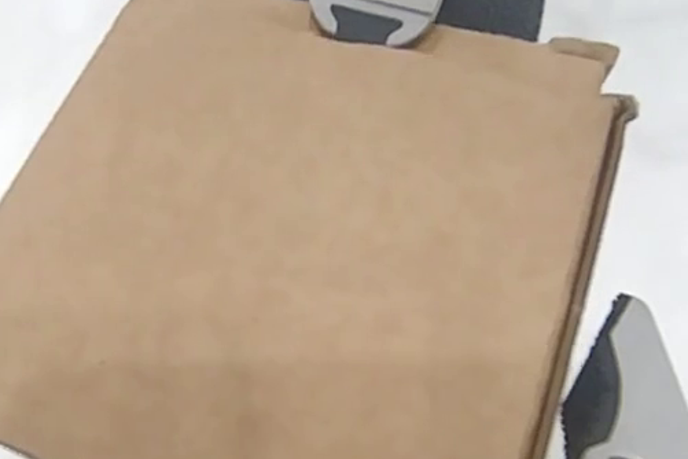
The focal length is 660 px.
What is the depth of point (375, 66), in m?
0.104
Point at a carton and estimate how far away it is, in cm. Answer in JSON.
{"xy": [282, 331], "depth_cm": 8.7}
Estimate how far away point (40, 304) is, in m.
0.090
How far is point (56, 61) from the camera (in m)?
0.213
